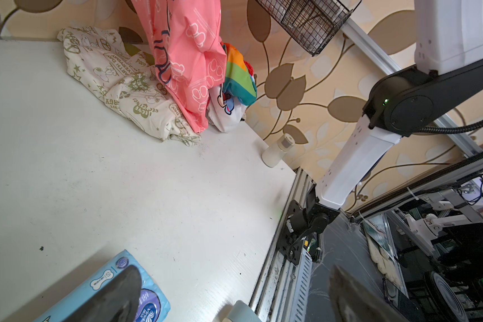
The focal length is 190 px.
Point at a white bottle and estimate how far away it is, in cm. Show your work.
Position in the image: (272, 155)
Endpoints: (265, 163), (291, 136)
Size in pixels = sqrt((291 - 265)^2 + (163 - 136)^2) = 37 px
Physical size: about 12.0 cm
Distance from the camera = focal length * physical size / size in pixels = 190 * 12.0 / 37 = 61.6 cm
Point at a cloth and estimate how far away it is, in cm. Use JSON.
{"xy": [117, 76], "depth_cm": 45.2}
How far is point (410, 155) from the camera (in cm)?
60.8
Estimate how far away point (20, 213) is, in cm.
25.7
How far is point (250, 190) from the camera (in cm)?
53.8
